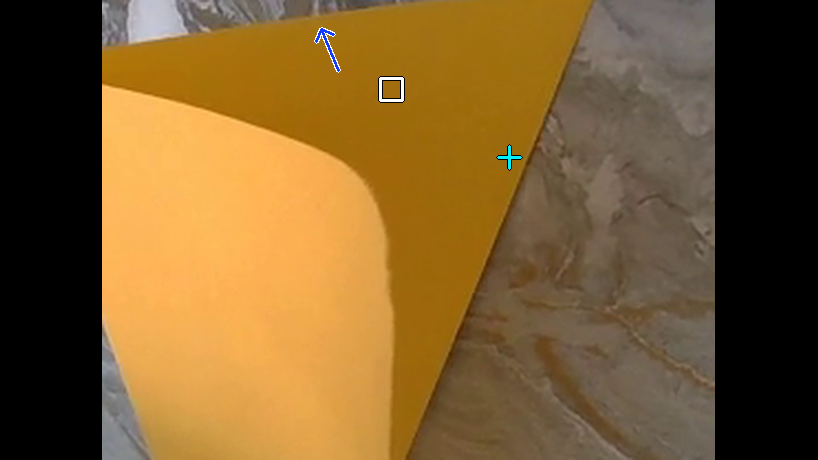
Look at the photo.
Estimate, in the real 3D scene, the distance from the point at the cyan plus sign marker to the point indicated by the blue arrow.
Best guess: 3.4cm.
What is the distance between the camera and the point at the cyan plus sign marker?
Roughly 13.4cm from the viewpoint.
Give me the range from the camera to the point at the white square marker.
I'd say 12.4cm.
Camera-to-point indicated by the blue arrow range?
The depth is 12.6cm.
